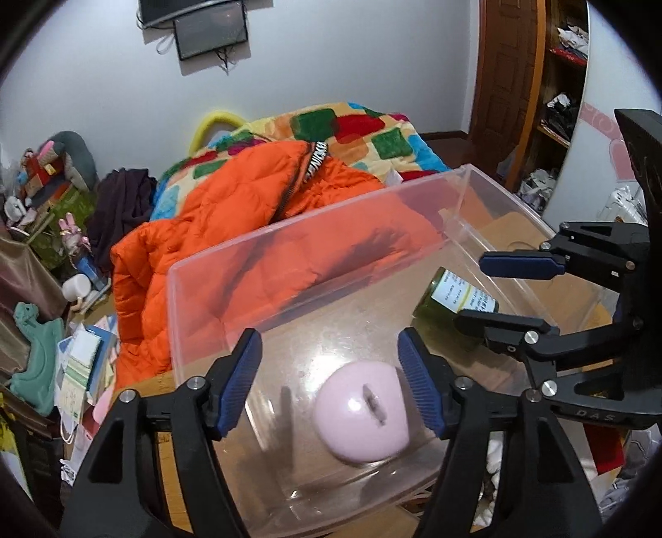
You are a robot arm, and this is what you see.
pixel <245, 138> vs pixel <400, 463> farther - Pixel <245, 138>
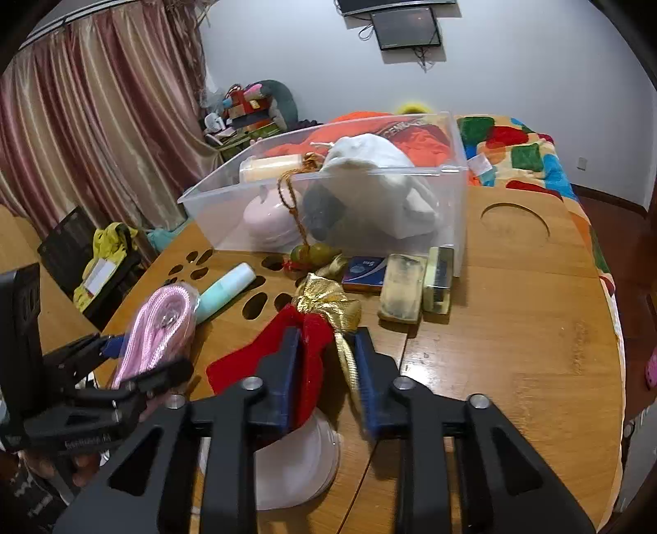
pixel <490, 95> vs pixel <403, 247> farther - Pixel <490, 95>
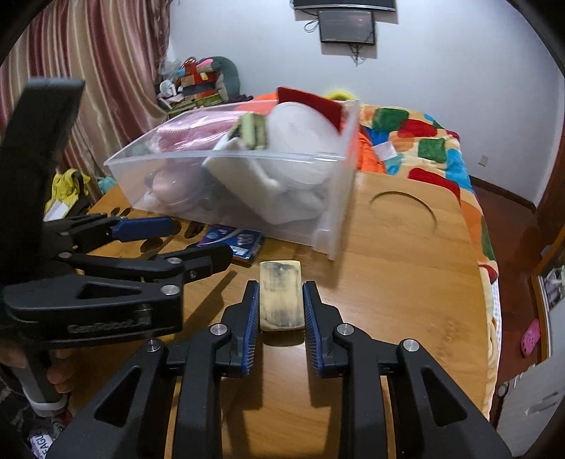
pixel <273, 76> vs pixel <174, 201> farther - Pixel <273, 76>
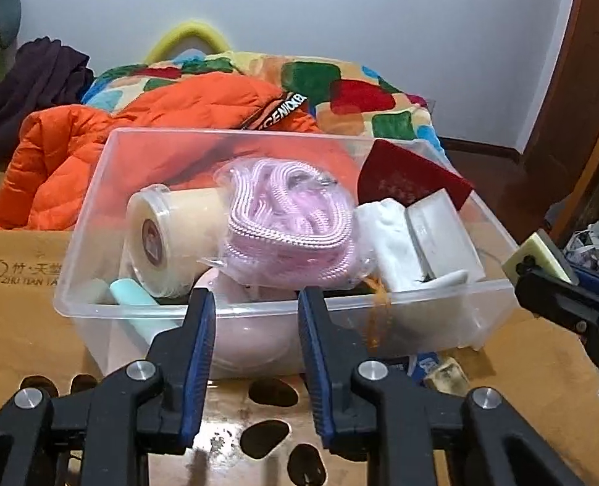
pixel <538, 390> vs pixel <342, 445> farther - Pixel <538, 390>
